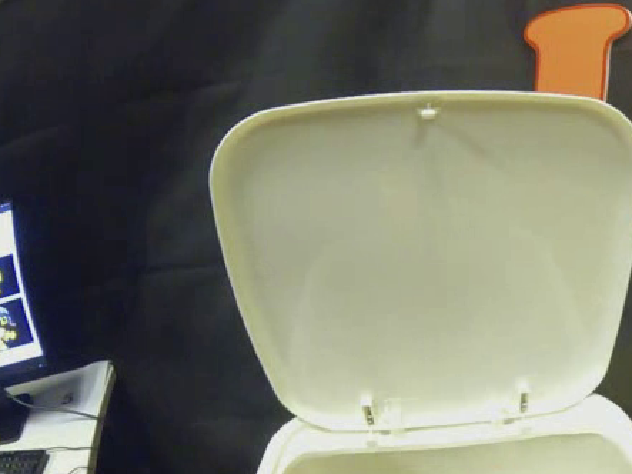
Need depth of the spot at (x=334, y=389) from the camera. (in cm) Answer: about 23.9cm
From this vantage point, how far off is the lid at (x=427, y=256), in cm? Answer: about 20.4cm
I'd like the distance from the camera to the spot at (x=280, y=263). (in cm) Answer: about 21.8cm
